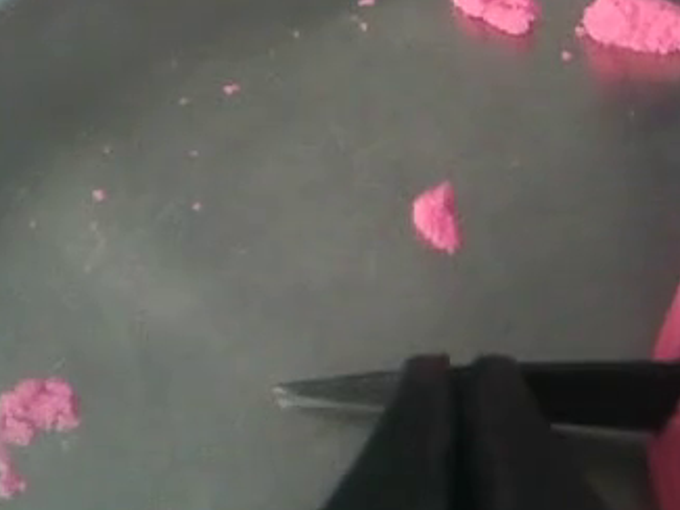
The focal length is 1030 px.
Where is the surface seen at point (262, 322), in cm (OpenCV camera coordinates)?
(-0.9, 0.8, 13.1)

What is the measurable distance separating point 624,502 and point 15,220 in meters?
0.082

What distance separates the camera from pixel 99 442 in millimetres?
125

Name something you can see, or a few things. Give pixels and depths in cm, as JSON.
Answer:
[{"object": "black knife", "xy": [618, 393], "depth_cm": 11.0}]

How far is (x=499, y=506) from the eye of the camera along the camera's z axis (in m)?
0.086

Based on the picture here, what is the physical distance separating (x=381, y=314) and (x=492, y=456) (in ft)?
0.131

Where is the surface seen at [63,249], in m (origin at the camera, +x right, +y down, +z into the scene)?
(-0.035, -0.001, 0.136)

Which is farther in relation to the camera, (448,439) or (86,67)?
(86,67)

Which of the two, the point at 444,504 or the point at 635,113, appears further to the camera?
the point at 635,113

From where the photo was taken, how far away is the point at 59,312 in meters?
0.132

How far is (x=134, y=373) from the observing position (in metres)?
0.129

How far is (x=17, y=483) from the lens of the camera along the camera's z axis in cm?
12.3

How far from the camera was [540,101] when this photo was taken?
0.469ft

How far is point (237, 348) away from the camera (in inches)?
5.11

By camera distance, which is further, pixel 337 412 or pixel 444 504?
pixel 337 412

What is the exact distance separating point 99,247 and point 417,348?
0.141 ft

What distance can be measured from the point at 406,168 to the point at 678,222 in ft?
0.121

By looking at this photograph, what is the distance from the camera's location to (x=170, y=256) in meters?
0.136
